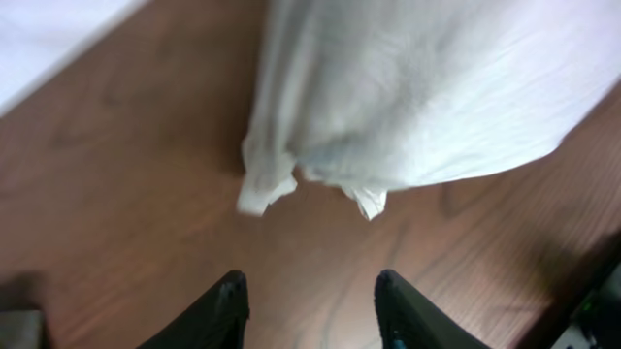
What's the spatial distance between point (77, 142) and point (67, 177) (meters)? Somewhere around 0.052 m.
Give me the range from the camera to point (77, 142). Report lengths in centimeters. Roughly 45.6 cm from the viewpoint.
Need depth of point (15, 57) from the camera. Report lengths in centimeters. That's 43.6 cm.
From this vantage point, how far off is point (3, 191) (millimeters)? It's 444 mm away.
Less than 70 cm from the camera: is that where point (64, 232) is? Yes
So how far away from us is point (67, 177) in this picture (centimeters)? The depth is 44.5 cm.
